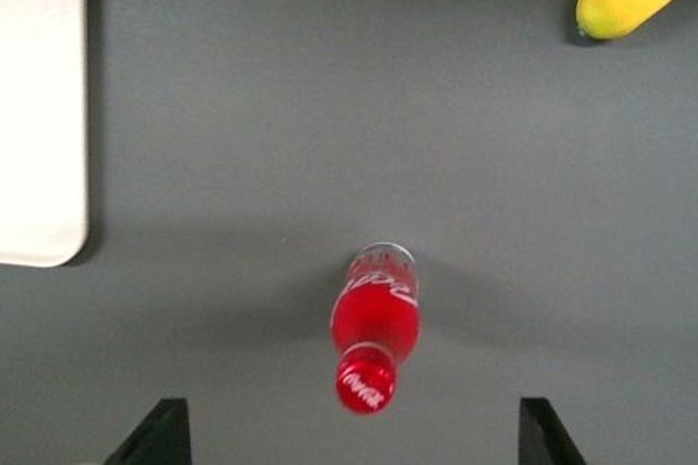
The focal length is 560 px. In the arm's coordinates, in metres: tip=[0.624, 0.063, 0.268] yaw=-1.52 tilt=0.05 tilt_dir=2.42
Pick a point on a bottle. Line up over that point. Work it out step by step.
Bottle: pixel (374, 316)
Where the gripper would land: (383, 227)
Error right in the image: about 0.000 m
Error up in the image: about -0.022 m
Image right, in the arm's axes = (cos(yaw), sin(yaw)) = (cos(-1.52), sin(-1.52)) = (0.051, -0.999)
Image up, in the arm's axes = (-sin(yaw), cos(yaw)) = (0.999, 0.051)
Move = error right * image right + error up * image up = 0.000 * (0.051, -0.999) + (-0.022) * (0.999, 0.051) = (-0.022, -0.001) m
Target = tip + move = (0.624, 0.063) + (-0.022, -0.001) = (0.602, 0.062) m
Length of the move = sqrt((-0.022)^2 + (-0.001)^2) = 0.022 m
Already lined up (within 0.02 m)? 0.022 >= 0.02, so no
